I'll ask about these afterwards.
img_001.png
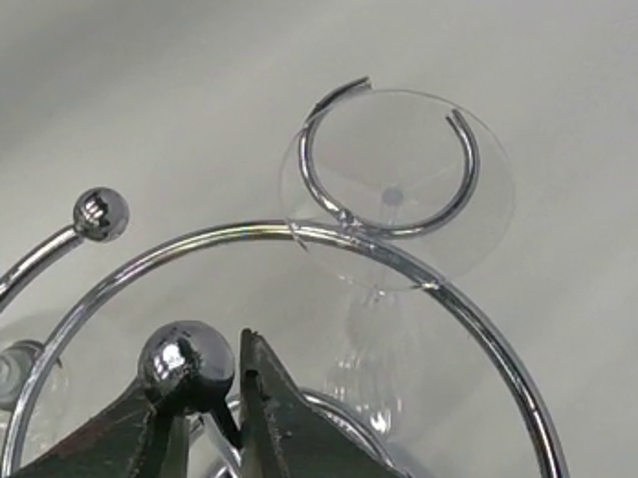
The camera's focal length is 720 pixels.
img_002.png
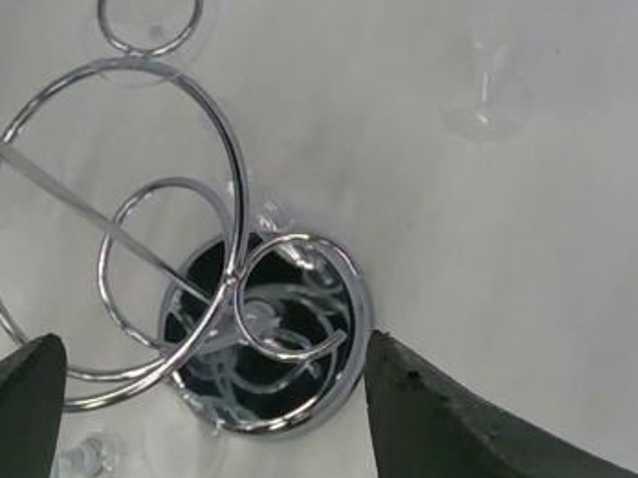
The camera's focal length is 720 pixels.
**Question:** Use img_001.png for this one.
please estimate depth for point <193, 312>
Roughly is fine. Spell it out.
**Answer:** Forty-three centimetres.

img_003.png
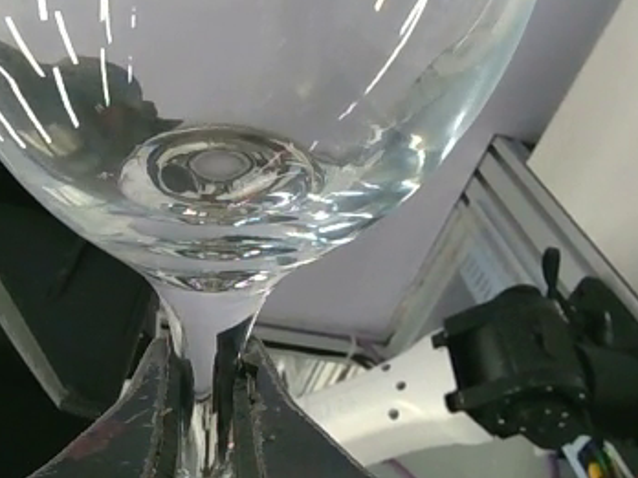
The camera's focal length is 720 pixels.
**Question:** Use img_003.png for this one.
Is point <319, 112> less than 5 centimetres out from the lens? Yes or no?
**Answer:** No.

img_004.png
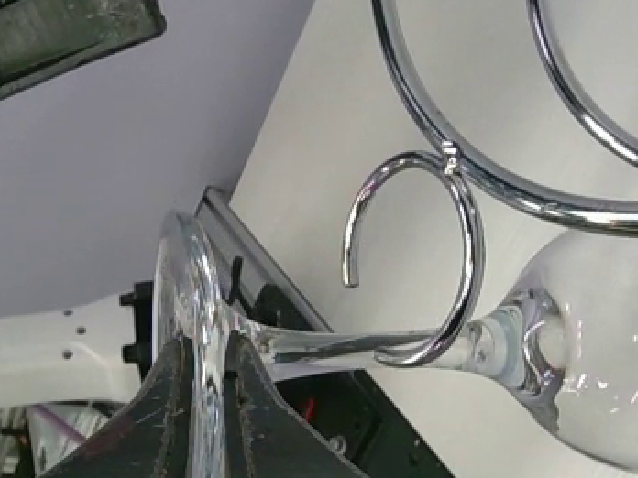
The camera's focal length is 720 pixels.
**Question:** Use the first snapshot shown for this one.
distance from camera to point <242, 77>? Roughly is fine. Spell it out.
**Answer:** Fifty centimetres.

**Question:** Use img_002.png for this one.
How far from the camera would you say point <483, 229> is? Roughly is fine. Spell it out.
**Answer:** Forty-nine centimetres.

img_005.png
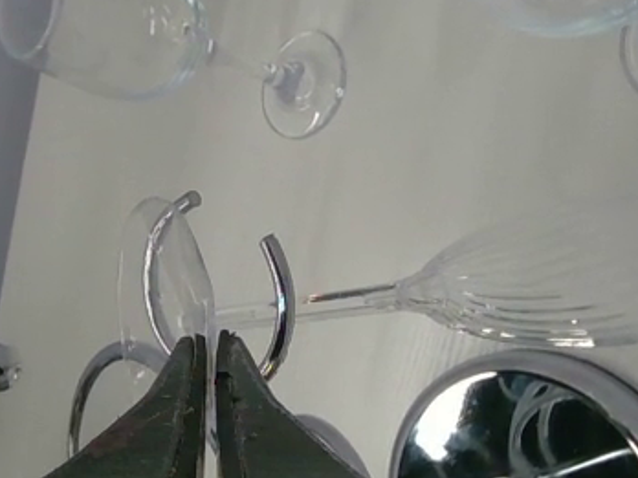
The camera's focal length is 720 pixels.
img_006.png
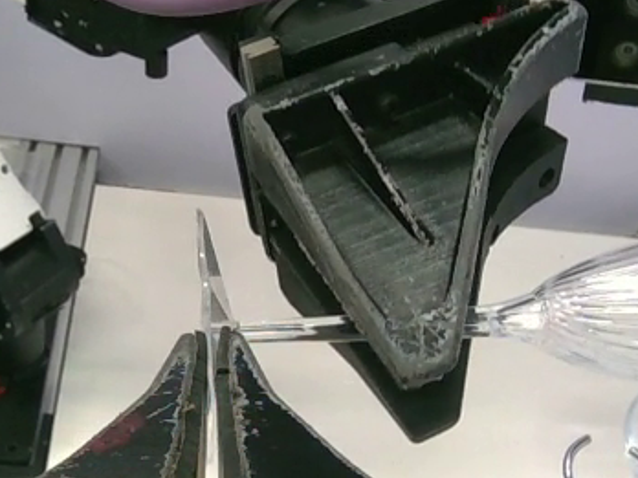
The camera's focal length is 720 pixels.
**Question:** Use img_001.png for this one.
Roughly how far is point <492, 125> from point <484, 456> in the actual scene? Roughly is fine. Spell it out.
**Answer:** Twenty-one centimetres.

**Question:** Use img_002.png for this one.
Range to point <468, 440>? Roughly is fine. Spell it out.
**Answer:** Nine centimetres.

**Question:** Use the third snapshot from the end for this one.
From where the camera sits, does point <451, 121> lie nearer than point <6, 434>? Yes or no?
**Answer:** Yes.

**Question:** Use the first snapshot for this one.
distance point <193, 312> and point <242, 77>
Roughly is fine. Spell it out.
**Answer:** Eighteen centimetres.

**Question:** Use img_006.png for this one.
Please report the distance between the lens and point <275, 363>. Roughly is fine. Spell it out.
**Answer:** Sixty-six centimetres.

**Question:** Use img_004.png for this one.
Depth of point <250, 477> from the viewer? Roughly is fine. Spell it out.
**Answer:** Eight centimetres.

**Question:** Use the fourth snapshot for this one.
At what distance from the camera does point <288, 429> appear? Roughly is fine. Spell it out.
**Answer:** Nine centimetres.

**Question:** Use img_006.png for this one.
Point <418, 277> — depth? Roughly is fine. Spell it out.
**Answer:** Seventeen centimetres.

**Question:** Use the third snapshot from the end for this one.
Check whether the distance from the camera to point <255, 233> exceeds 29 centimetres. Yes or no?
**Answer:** Yes.

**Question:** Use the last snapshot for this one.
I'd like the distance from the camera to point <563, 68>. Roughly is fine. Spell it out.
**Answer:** Twenty-two centimetres.

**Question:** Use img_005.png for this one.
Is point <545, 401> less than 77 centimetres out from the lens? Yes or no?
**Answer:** Yes.

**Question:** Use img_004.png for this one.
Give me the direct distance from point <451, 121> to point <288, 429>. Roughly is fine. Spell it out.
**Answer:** Forty-four centimetres.

